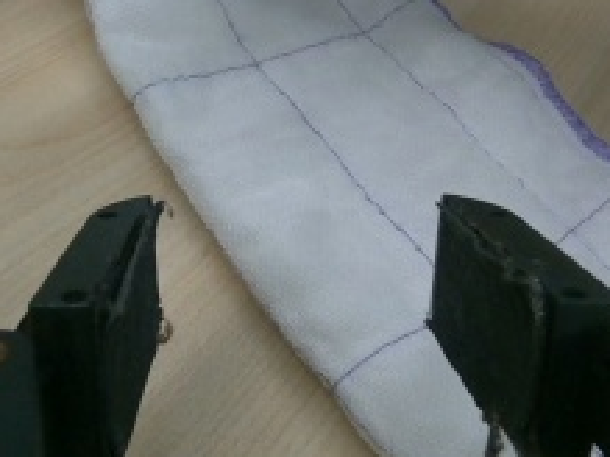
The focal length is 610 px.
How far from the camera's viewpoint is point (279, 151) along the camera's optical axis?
17.9cm

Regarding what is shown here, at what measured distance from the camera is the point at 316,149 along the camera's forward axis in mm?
183

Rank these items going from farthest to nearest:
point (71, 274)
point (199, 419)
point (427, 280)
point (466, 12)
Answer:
point (466, 12) > point (427, 280) > point (199, 419) > point (71, 274)

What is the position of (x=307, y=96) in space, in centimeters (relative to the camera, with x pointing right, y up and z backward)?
(0.1, 4.3, -19.5)

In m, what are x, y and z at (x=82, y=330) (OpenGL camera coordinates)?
(-0.025, -0.012, -0.067)

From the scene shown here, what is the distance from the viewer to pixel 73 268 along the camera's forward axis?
7.5 centimetres

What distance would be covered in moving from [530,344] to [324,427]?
0.246 feet

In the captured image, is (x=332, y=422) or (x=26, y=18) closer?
(x=332, y=422)

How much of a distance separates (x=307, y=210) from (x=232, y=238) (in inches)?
0.95

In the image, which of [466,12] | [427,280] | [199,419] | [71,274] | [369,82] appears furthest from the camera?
[466,12]

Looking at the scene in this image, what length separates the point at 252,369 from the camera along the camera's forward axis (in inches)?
5.61

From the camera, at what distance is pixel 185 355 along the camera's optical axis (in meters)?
0.140

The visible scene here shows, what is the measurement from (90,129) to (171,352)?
0.230 ft

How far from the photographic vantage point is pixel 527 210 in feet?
0.625

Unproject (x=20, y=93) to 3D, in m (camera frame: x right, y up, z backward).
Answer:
(-0.083, 0.039, -0.168)

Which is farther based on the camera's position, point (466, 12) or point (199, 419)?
point (466, 12)

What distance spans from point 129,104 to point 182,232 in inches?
1.85

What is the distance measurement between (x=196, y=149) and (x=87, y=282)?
0.103 meters

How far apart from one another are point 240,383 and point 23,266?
5.9cm

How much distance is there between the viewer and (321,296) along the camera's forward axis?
15.7 cm

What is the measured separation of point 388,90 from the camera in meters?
0.205

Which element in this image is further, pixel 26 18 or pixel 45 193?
pixel 26 18

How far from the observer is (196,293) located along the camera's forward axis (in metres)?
0.149
